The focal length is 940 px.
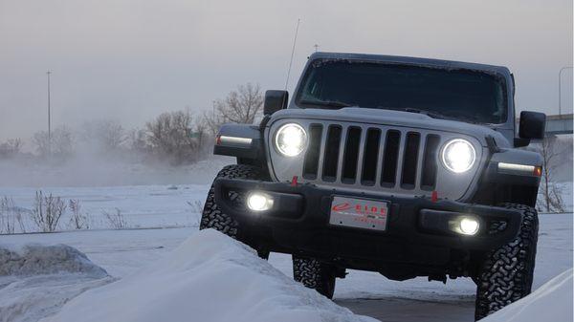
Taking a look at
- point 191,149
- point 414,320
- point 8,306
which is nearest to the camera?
point 8,306

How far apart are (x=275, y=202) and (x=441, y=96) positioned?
202cm

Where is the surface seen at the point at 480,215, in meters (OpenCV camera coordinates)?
(1.14, 0.32, 5.50)

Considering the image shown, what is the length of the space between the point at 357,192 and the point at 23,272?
2681 mm

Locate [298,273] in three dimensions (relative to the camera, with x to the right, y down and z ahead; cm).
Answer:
(9, 95, 786)

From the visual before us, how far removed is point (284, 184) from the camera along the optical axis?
5.80 m

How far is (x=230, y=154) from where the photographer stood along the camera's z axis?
6.36m

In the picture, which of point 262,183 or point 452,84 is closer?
point 262,183

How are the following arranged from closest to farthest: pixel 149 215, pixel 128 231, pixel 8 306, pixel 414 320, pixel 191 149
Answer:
pixel 8 306 → pixel 414 320 → pixel 128 231 → pixel 149 215 → pixel 191 149

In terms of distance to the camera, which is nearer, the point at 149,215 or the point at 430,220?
the point at 430,220

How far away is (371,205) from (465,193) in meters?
0.67

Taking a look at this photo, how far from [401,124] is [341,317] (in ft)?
7.70

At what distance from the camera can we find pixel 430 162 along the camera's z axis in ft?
19.1

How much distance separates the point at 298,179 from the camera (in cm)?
600

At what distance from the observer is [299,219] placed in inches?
225

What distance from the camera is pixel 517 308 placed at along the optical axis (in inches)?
138

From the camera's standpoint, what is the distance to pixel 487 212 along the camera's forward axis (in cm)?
549

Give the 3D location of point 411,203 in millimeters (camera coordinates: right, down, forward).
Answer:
(737, 249, 5535)

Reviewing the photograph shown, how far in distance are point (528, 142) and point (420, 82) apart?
1001 millimetres

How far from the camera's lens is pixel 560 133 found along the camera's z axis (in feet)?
198

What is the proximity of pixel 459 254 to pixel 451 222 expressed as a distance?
1.45 feet

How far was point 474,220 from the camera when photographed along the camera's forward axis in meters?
5.54

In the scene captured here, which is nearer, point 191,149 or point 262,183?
point 262,183
